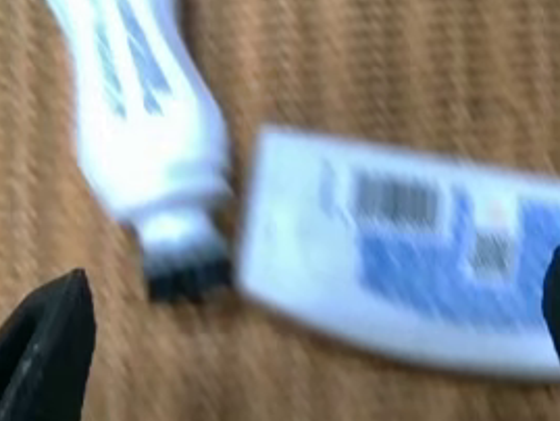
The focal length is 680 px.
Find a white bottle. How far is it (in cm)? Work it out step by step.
Pixel: (155, 151)
Endpoints: (78, 123), (204, 86)
Apparent size = sqrt((204 - 78)**2 + (123 - 86)**2) = 131 px
Real size ~ 3.6 cm
Distance = focal length * real size / apparent size = 680 * 3.6 / 131 = 18.7 cm
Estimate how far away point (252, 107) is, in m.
0.221
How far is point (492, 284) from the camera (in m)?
0.191
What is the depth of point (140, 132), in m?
0.181
